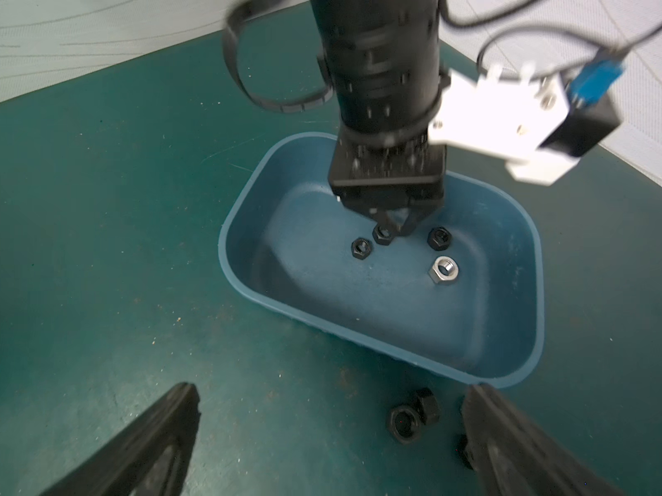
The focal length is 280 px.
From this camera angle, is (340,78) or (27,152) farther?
(27,152)

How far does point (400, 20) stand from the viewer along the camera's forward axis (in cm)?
11.7

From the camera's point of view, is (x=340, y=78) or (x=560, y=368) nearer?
(x=340, y=78)

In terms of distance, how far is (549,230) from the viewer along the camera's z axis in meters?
0.332

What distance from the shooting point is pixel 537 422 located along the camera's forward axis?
0.776 feet

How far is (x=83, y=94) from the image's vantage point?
367 mm

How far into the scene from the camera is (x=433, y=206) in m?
0.188

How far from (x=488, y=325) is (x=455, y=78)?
0.685 ft

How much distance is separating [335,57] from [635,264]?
40.1cm

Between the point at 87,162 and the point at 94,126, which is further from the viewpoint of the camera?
the point at 94,126

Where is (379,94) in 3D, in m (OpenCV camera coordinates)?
(0.025, -0.073, 0.141)

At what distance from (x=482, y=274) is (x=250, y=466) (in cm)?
26.5

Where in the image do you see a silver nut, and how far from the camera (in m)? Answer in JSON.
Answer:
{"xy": [444, 270], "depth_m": 0.284}

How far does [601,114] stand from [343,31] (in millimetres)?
139

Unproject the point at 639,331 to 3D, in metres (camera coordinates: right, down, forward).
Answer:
(0.305, 0.077, 0.283)

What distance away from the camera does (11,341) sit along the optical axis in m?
0.227

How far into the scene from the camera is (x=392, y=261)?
11.52 inches

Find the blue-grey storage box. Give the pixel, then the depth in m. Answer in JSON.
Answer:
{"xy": [231, 257], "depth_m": 0.221}

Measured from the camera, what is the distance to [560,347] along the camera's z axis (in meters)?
0.268
